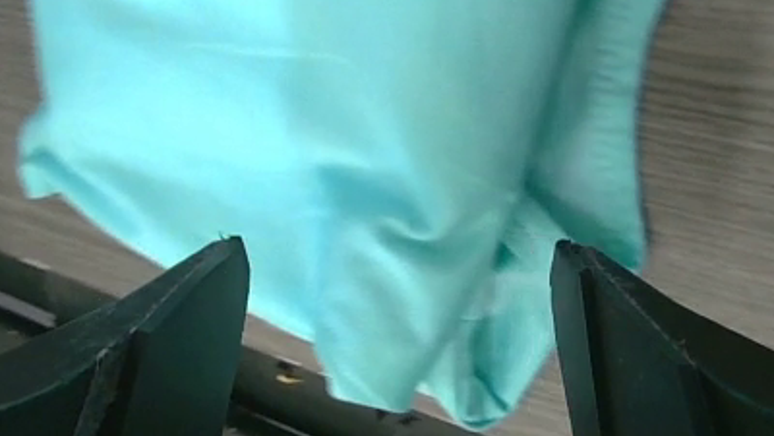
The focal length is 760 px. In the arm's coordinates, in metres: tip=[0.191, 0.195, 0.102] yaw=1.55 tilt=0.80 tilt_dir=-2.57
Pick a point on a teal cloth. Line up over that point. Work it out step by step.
Teal cloth: pixel (329, 35)
Spot straight below the gripper: (535, 186)
Gap right in the picture: about -0.046 m
Gap up in the picture: about 0.041 m
Picture right, in the arm's axes = (cos(yaw), sin(yaw)) = (cos(1.55), sin(1.55)) = (0.021, 1.000)
Picture up, in the arm's axes = (-sin(yaw), cos(yaw)) = (-1.000, 0.021)
Move = gap right * picture right + gap up * picture up = -0.046 * (0.021, 1.000) + 0.041 * (-1.000, 0.021) = (-0.042, -0.045) m
Target = tip + move = (0.191, 0.195) + (-0.042, -0.045) = (0.149, 0.150) m
Length of the move = sqrt((-0.042)^2 + (-0.045)^2) = 0.062 m
Already lined up (within 0.02 m)? 0.062 >= 0.02, so no
